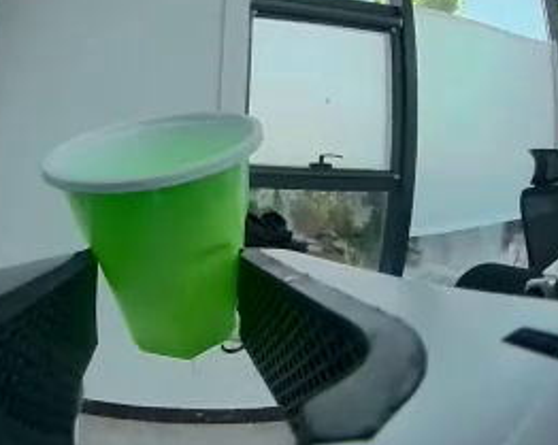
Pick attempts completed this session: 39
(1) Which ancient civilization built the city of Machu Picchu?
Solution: The Inca built Machu Picchu in the 15th century.
(2) Can you tell how far the spot at (79, 105) is from the camera? In cm, please. No need to be exact. Leave out the unit.
Solution: 94
(3) Compute the depth of the bright green plastic cup located at (169, 226) in camera coordinates. In cm, please. No need to be exact. Leave out the unit.
Solution: 9
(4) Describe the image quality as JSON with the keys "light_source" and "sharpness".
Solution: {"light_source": "daylight from the windows", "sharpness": "slightly soft"}
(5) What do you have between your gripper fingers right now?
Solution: I'm holding a green cup with a white rim.
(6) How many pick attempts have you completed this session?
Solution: 39 pick attempts
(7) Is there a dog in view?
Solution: No, there is no dog in view.
(8) At what distance from the camera does the spot at (201, 222) appear? In cm, please. No need to be exact. Leave out the unit.
Solution: 9
